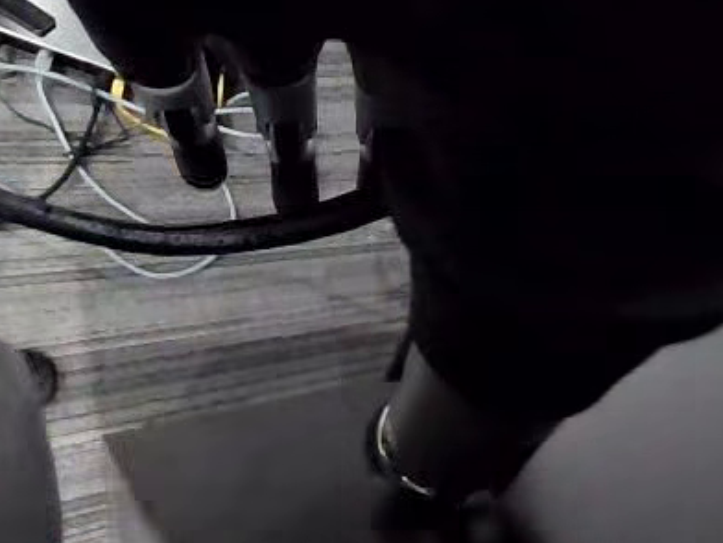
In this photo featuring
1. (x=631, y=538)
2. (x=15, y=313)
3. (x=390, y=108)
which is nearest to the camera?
(x=390, y=108)

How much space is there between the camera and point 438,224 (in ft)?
0.214

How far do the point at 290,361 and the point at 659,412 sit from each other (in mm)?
519

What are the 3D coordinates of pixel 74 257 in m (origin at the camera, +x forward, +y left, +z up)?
(0.570, 0.299, 0.013)

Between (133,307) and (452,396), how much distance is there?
56.5cm

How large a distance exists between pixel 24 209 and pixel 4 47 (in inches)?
21.00

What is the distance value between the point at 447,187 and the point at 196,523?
116 millimetres

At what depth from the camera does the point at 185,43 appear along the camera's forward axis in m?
0.100

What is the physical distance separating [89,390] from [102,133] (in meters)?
0.276

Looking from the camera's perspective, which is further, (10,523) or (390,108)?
(10,523)

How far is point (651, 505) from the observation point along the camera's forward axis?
115 millimetres

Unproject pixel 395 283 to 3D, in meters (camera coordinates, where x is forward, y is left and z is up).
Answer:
(0.727, -0.045, -0.019)

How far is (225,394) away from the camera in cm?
60.9

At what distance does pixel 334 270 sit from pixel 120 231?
20.86 inches

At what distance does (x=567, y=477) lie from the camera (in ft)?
0.425

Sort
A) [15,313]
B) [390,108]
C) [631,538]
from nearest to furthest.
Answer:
[390,108], [631,538], [15,313]

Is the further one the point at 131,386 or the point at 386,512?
the point at 131,386

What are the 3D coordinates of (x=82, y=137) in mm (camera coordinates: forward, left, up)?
(591, 300, 142)

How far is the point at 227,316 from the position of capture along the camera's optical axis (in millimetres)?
627

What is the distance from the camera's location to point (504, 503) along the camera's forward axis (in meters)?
0.121

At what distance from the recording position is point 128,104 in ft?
1.989

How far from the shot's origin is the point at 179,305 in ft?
1.990
